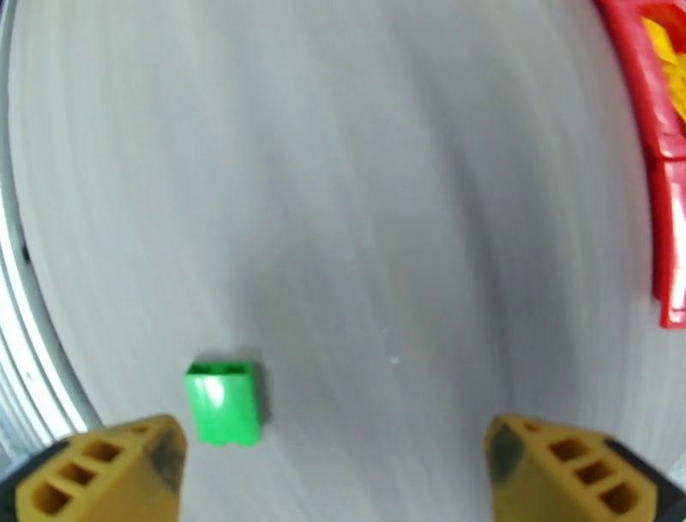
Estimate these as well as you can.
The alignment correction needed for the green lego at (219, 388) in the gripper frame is 56 mm left and 32 mm down.
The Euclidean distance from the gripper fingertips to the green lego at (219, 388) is 80 mm.
